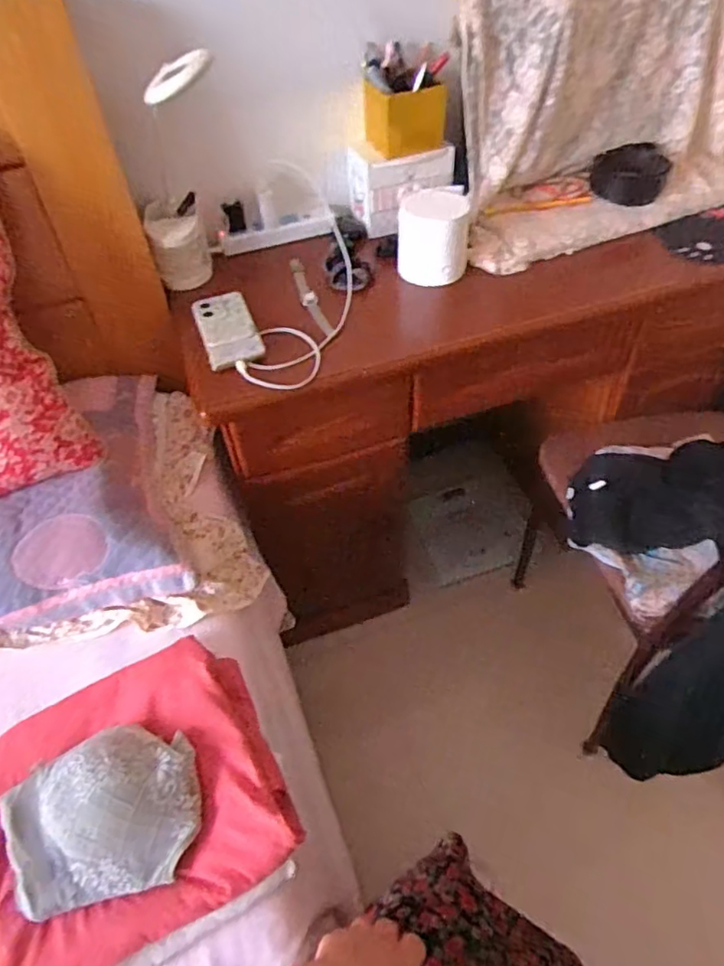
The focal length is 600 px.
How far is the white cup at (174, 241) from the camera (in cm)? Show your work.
Opposite edges: (159, 201), (185, 291)
Actual size: about 14.9 cm
Size in the image = sqrt((185 - 159)^2 + (291 - 201)^2) = 94 px
Depth = focal length * actual size / size in the image = 600 * 14.9 / 94 = 95.1 cm
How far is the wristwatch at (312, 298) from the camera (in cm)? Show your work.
Opposite edges: (291, 260), (326, 336)
Actual size: about 13.1 cm
Size in the image = sqrt((326 - 291)^2 + (336 - 260)^2) = 84 px
Depth = focal length * actual size / size in the image = 600 * 13.1 / 84 = 93.6 cm
